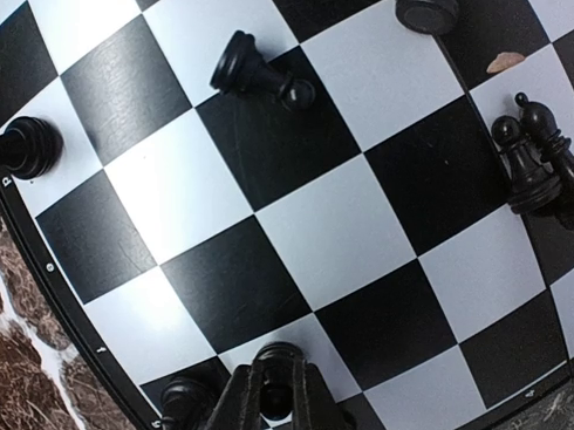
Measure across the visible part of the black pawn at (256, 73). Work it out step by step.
True size ~ 2.4 cm
Endpoints: (221, 56), (312, 102)
Size in pixels = sqrt((312 - 221)**2 + (102 - 56)**2) = 102 px
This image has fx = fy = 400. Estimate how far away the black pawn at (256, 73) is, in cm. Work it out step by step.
Distance from the camera = focal length * true size / size in pixels = 400 * 2.4 / 102 = 9.4 cm
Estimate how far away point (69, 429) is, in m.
0.14
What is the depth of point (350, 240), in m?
0.10
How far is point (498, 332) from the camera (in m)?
0.10
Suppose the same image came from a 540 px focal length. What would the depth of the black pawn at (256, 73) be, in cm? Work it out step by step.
Distance from the camera = focal length * true size / size in pixels = 540 * 2.4 / 102 = 12.7 cm
